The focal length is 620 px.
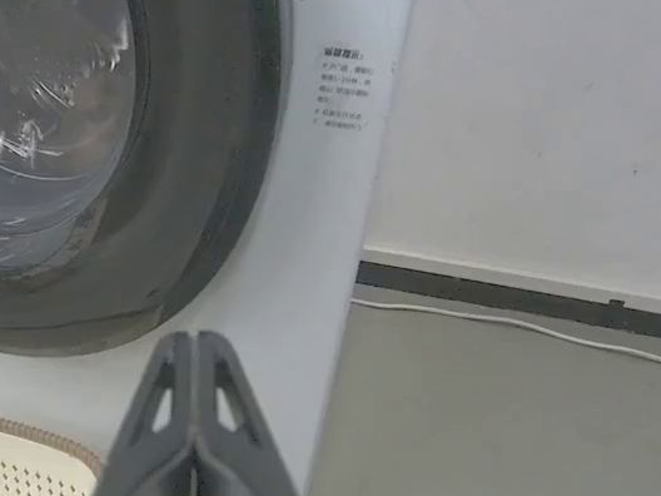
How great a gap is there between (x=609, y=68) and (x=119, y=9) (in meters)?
0.693

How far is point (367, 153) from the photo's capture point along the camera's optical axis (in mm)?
399

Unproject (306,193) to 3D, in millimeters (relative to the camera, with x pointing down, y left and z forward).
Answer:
(-36, 17, 416)

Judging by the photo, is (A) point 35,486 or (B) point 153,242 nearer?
(B) point 153,242

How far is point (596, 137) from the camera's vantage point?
36.74 inches

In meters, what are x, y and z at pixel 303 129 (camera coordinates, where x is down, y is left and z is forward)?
(-0.073, 0.018, 0.396)

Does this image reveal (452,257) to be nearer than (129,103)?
No

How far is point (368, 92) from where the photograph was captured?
382 mm

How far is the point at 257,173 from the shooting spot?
0.359m

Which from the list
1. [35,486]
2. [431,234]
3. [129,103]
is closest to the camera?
[129,103]

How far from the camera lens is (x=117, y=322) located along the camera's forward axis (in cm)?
42.7

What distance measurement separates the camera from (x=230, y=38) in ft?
1.063

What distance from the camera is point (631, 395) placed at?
93.4 cm

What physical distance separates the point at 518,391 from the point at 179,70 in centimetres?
72.0

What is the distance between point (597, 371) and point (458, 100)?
1.426ft

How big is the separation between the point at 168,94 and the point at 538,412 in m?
0.708

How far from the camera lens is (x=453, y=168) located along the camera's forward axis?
0.973 m
